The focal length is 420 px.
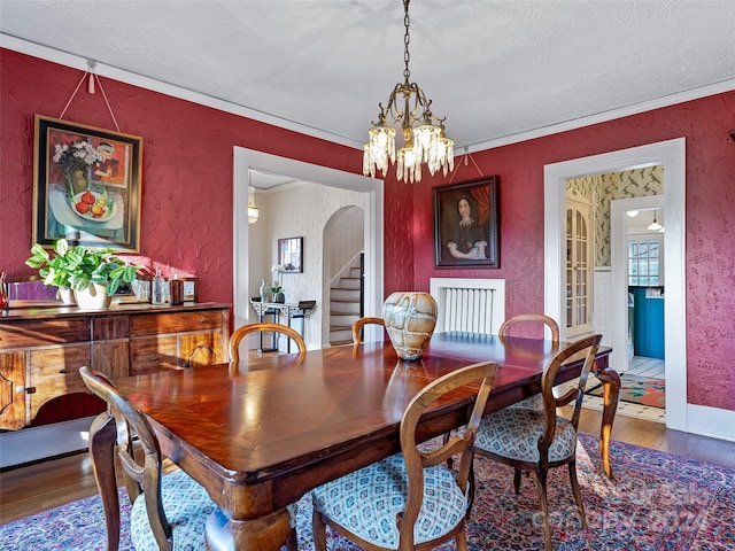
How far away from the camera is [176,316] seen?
2.64m

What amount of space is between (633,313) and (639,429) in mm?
3471

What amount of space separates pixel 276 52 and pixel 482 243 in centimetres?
271

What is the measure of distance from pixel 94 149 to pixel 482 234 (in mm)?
3395

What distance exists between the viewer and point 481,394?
4.15 ft

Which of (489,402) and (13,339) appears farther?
(13,339)

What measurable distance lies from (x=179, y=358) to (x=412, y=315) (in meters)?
1.63

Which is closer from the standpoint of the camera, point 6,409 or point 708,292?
point 6,409

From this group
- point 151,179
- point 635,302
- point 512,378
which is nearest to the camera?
point 512,378

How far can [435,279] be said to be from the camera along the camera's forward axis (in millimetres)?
4773

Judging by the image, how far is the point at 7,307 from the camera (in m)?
2.30

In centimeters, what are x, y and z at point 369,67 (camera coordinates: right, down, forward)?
(1, -136, 276)

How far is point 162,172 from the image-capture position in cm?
301

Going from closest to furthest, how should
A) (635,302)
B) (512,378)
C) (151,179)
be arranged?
(512,378) → (151,179) → (635,302)

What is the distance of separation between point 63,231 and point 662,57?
12.7 feet

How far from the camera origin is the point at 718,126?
3.04 meters

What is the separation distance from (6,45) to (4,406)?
79.0 inches

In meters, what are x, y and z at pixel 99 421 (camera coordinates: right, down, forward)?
(-0.89, 0.49, 1.41)

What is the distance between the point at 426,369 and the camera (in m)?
1.79

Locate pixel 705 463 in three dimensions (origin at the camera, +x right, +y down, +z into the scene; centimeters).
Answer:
(207, 115, 259)

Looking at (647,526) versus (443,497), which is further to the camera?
(647,526)

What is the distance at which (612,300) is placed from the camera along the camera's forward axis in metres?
5.10

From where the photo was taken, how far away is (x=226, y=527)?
91 cm
